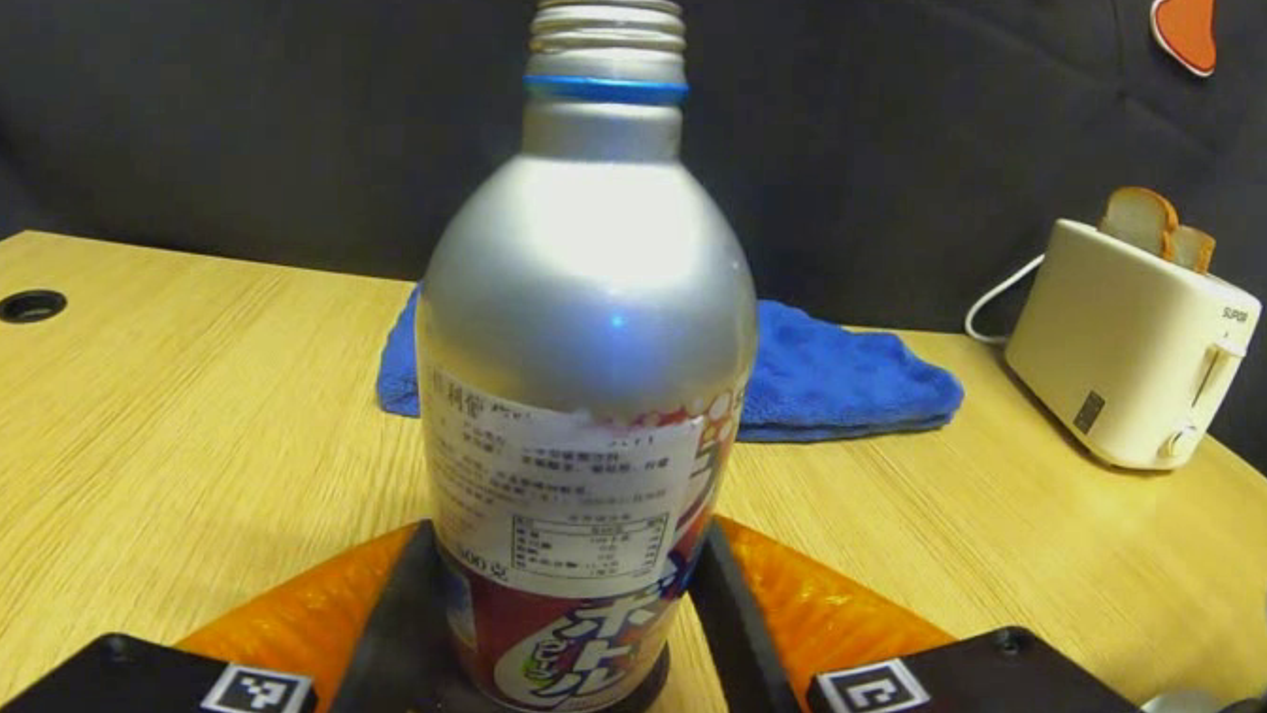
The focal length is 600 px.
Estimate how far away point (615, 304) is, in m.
0.08
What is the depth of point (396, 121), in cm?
38.0
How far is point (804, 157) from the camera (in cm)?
40.6
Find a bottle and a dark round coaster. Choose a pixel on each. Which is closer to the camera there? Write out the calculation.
Bottle: at (591, 285), depth ≈ 8.0 cm
Dark round coaster: at (455, 706), depth ≈ 11.4 cm
Compare the depths: 8.0 < 11.4
Closer to the camera: bottle
